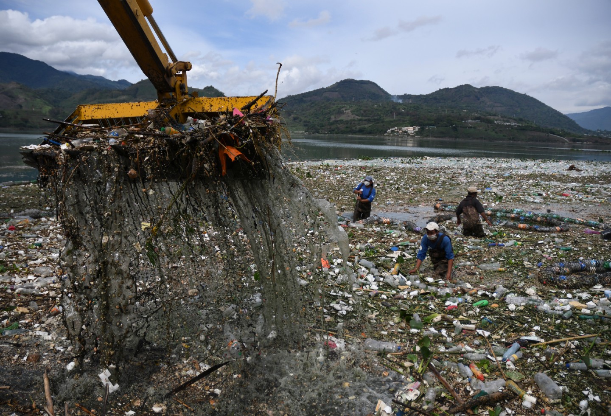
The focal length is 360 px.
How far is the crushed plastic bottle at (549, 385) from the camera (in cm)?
339.0
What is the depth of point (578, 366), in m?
3.688
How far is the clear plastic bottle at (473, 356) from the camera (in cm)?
393.2
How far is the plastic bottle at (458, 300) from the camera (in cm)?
516.4
